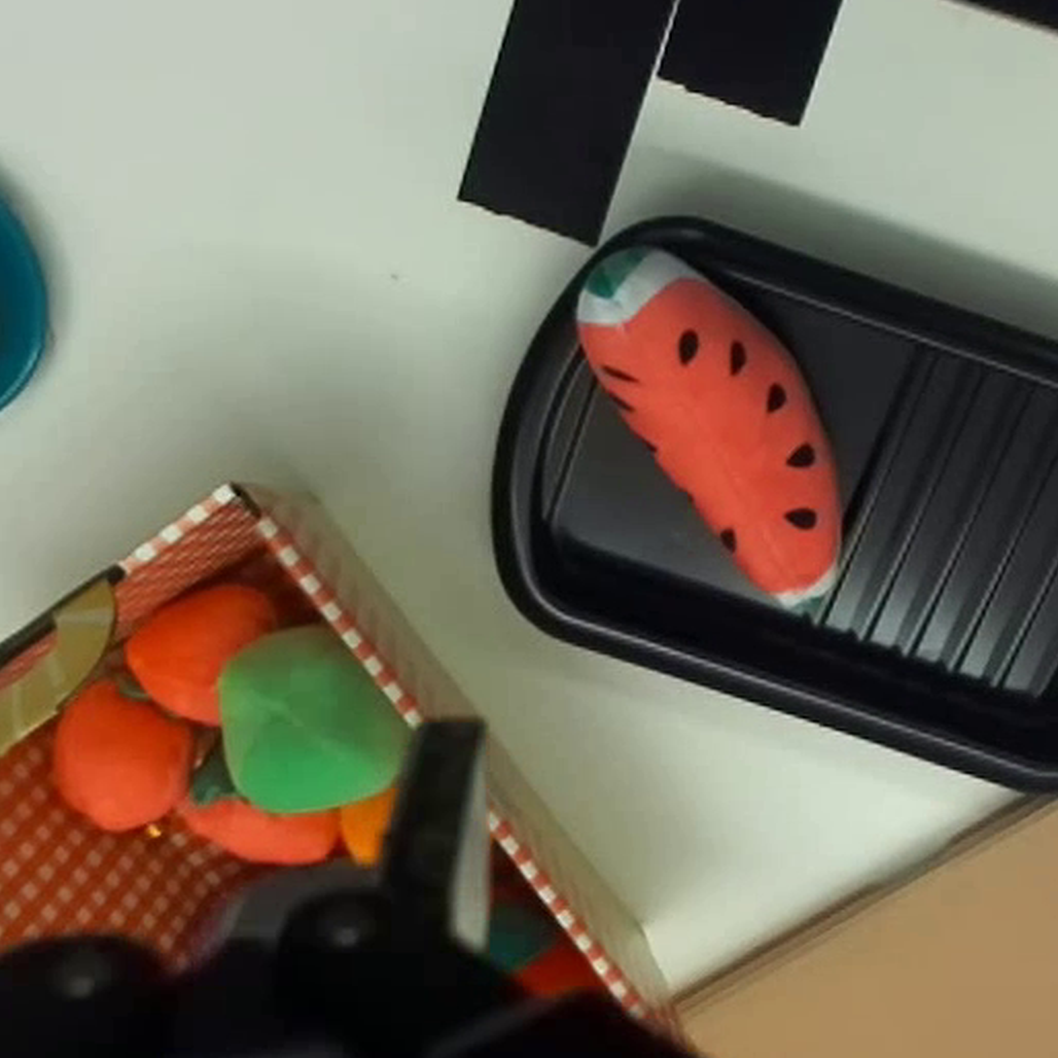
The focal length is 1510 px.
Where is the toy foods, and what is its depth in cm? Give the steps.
Pixel: (313, 719)
Endpoints: (279, 630), (339, 808)
Apparent span = √((339 - 279)² + (808 - 630)²) = 188 px
Actual span ≈ 6.1 cm
Depth = focal length × actual span / apparent span = 1510 × 6.1 / 188 = 49.0 cm
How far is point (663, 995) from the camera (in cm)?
56.7
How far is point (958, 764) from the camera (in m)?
0.541
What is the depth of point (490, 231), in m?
0.513
